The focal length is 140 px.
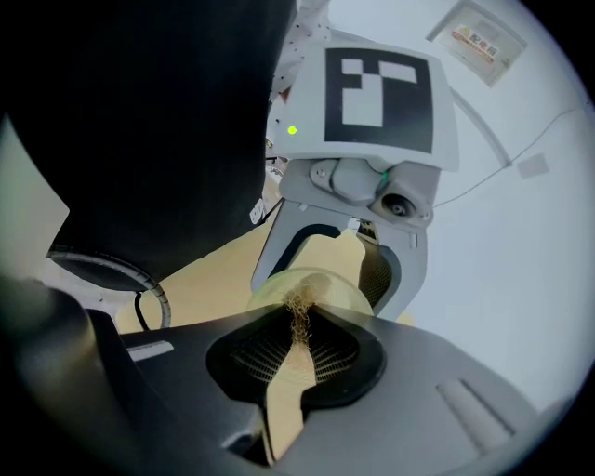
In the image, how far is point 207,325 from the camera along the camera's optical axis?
0.155 ft

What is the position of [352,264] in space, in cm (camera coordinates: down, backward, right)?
(8.2, -36.5, 14.3)

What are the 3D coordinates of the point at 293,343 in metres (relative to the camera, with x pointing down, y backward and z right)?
(0.073, -0.080, -0.005)

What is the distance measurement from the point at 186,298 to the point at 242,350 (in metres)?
0.25

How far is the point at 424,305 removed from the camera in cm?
39.6

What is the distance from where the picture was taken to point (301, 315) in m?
0.08

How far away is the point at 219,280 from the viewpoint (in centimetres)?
23.6

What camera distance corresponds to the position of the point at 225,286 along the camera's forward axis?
9.30 inches

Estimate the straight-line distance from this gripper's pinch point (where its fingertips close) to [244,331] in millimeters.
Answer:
62

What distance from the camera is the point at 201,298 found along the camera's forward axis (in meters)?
0.21

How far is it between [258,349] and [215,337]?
21mm

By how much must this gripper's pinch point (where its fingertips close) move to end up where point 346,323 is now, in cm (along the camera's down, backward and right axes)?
(-1.3, 5.2, 2.7)

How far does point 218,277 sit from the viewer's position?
23.8cm

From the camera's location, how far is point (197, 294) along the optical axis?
0.21 m

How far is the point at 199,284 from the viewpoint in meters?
0.22

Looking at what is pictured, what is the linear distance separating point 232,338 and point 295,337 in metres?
0.05

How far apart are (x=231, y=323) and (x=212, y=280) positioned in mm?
229

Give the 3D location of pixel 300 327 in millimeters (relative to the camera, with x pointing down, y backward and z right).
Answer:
(59, -79, 0)

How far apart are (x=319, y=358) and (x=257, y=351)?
0.139 feet
